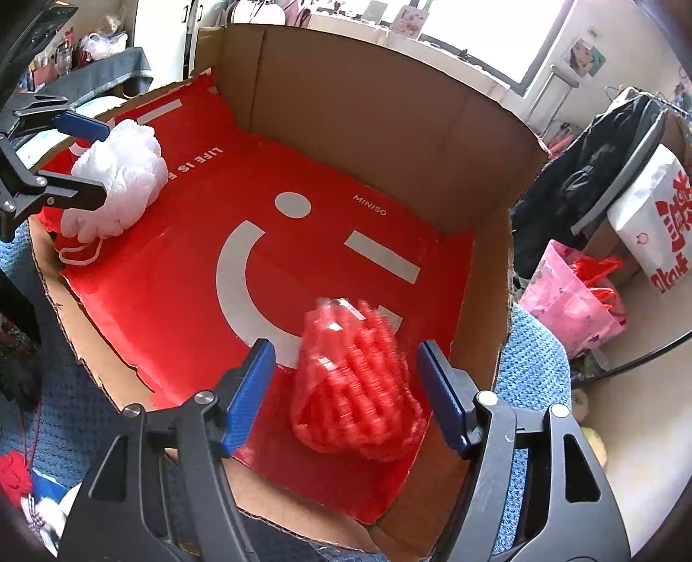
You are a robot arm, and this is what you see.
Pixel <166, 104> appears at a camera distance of 20 cm.
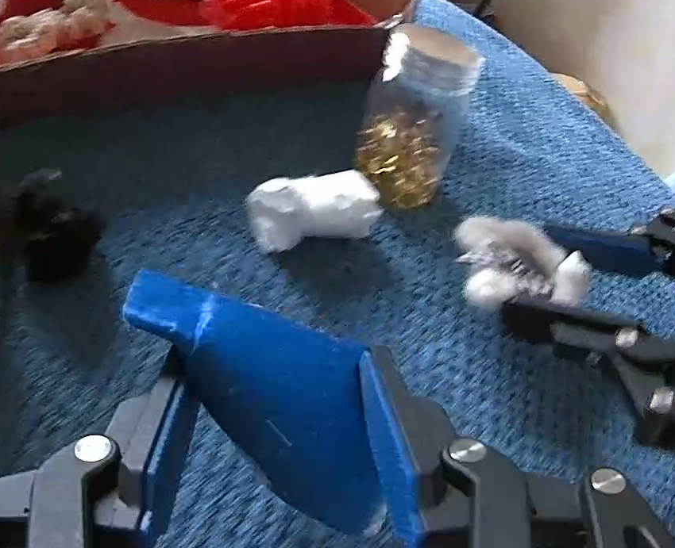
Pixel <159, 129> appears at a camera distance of 22 cm.
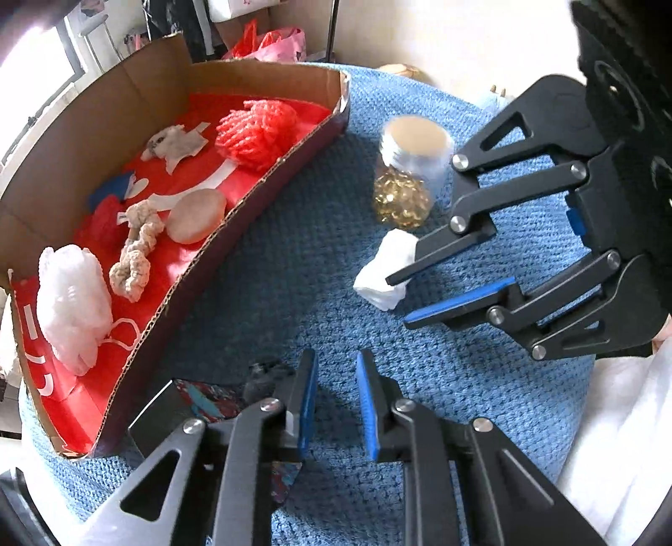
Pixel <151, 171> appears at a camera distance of 22 cm.
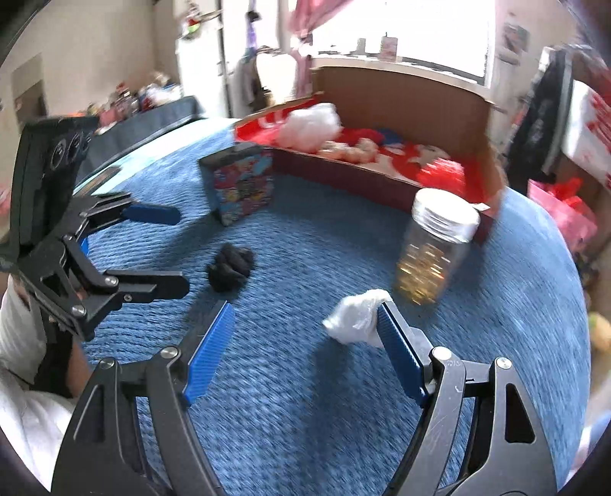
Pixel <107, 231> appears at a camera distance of 24 cm.
